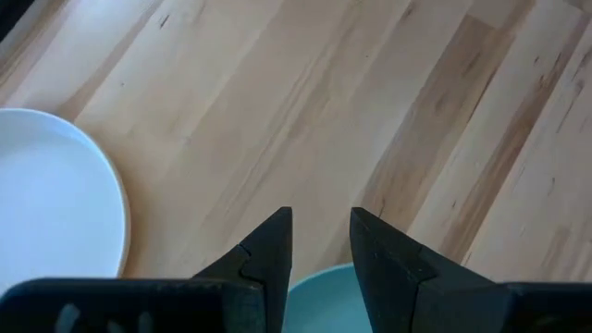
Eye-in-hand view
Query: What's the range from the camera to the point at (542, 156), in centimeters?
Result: Roughly 22.6 centimeters.
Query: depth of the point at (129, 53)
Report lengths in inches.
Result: Roughly 9.7 inches.
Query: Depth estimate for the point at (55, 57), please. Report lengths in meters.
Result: Roughly 0.247 meters.
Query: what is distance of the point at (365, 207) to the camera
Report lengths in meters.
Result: Roughly 0.224 meters.
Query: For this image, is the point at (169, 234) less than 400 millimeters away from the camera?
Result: Yes.
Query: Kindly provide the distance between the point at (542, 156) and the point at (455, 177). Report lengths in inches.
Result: Roughly 2.7 inches.
